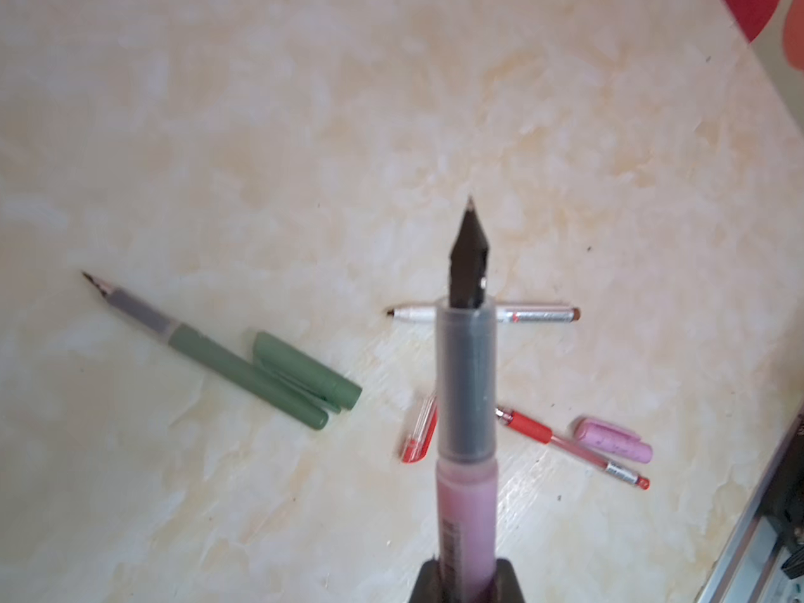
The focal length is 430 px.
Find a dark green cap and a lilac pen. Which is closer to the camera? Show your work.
Dark green cap: pixel (305, 375), depth ≈ 21.4 cm
Lilac pen: pixel (467, 524), depth ≈ 7.7 cm
Comparison: 7.7 < 21.4
Closer to the camera: lilac pen
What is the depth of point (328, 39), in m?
0.264
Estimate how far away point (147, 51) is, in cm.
22.3
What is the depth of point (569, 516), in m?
0.270
